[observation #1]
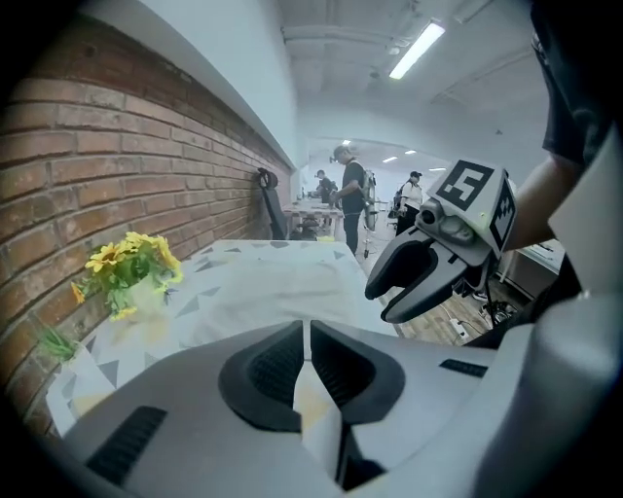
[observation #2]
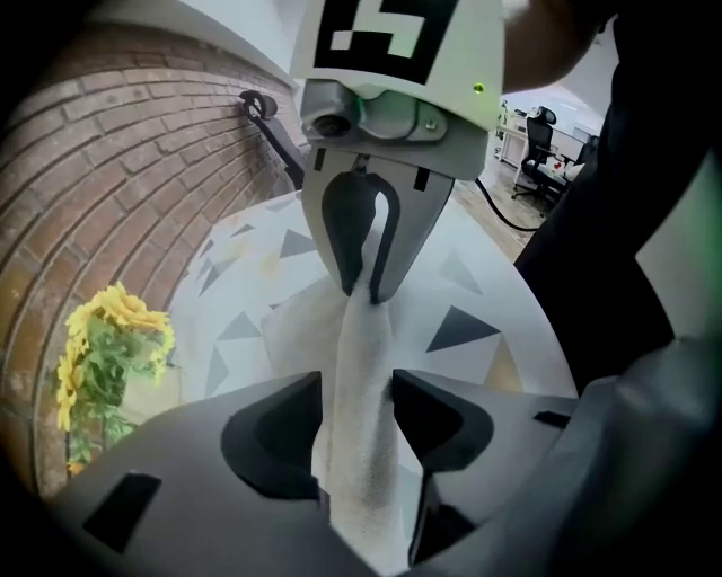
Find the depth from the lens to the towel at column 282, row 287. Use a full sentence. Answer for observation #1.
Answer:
The camera is separated from the towel at column 282, row 287 by 0.33 meters.
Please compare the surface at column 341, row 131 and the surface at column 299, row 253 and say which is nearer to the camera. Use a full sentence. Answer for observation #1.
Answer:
In the comparison between the surface at column 341, row 131 and the surface at column 299, row 253, the closer to the camera is the surface at column 299, row 253.
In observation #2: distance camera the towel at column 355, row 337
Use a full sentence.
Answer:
The image puts the towel at column 355, row 337 at a depth of 0.12 meters.
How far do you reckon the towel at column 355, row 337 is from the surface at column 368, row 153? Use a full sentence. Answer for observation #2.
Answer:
In the real scene, the towel at column 355, row 337 and the surface at column 368, row 153 are separated by 0.12 meters, point to point.
